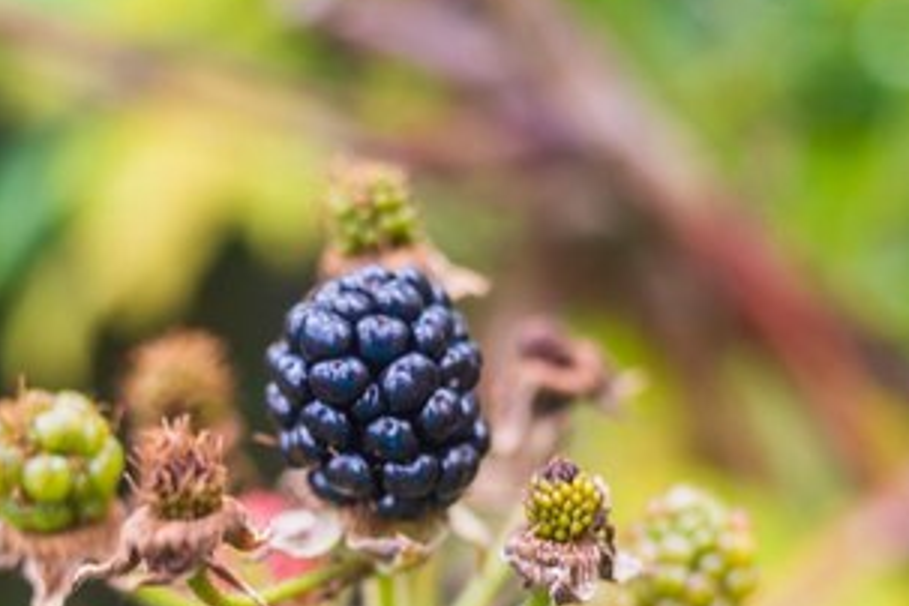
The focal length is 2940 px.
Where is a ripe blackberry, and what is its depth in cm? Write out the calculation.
Pixel: (379, 394)
Edge pixels: (349, 274), (412, 520)
Apparent size = sqrt((412 - 349)**2 + (520 - 274)**2) = 254 px
Actual size ~ 1.9 cm
Depth = focal length * actual size / apparent size = 2940 * 1.9 / 254 = 22.0 cm
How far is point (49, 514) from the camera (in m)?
0.22
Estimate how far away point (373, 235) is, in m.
0.24
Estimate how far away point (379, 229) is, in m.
0.24
